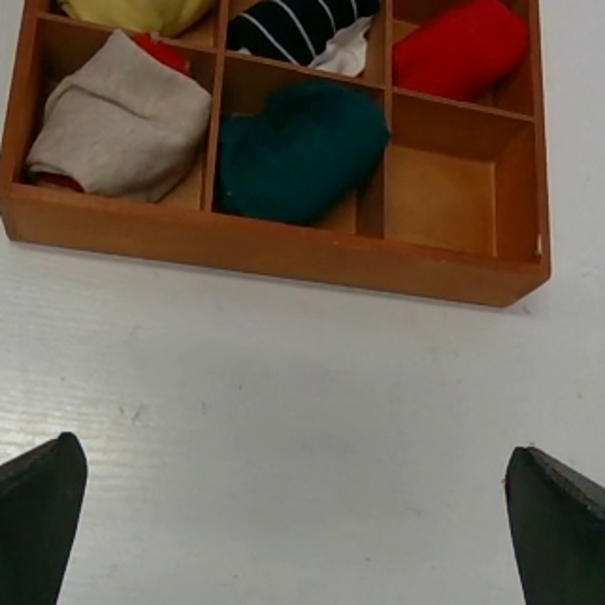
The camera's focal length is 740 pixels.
Prompt: Does the sock located at column 470, row 46 lie closer than 20 inches to the tips of the claw? Format: JSON
Response: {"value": true}

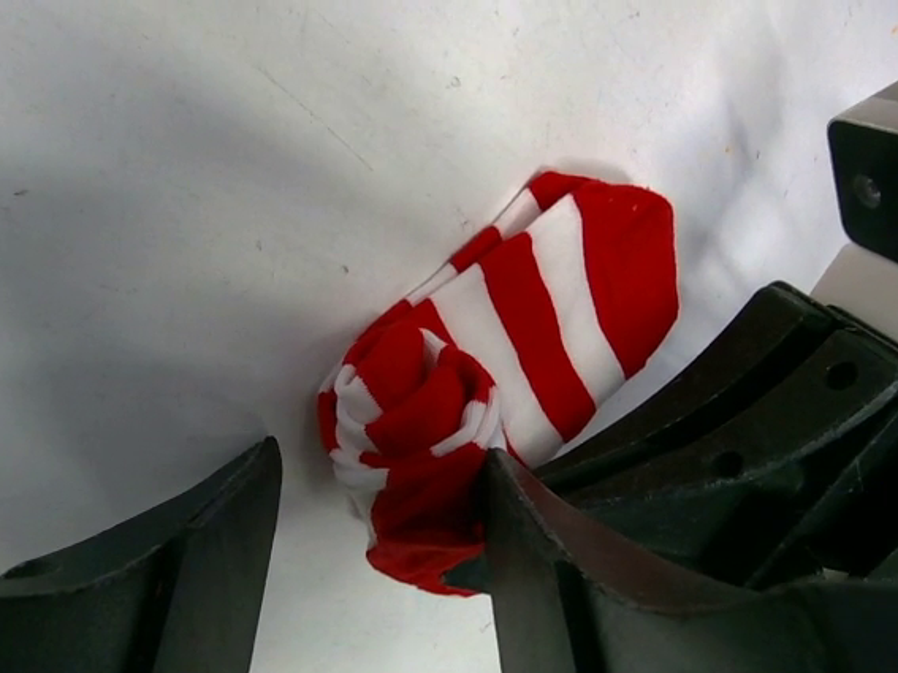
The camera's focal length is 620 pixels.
Prompt: Does the red-and-white striped sock lie closer than 3 inches to the tips of the claw? Format: JSON
Response: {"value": true}

